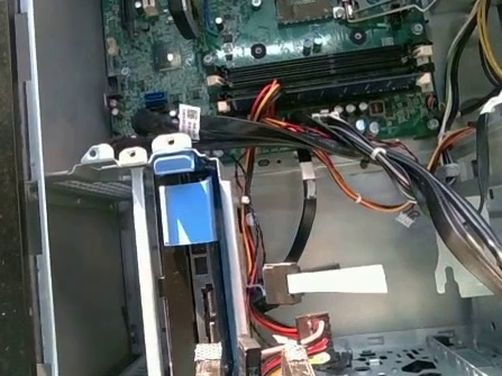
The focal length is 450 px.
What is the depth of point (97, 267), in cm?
29.3
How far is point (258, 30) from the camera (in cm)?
34.2
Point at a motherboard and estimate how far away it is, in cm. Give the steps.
Position in the image: (222, 5)
Edges: (105, 26), (426, 26)
Span in pixels = 426 - 105 = 321 px
Actual span ~ 24.6 cm
Depth = focal length * actual span / span in pixels = 450 * 24.6 / 321 = 34.5 cm
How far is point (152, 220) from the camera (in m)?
0.20
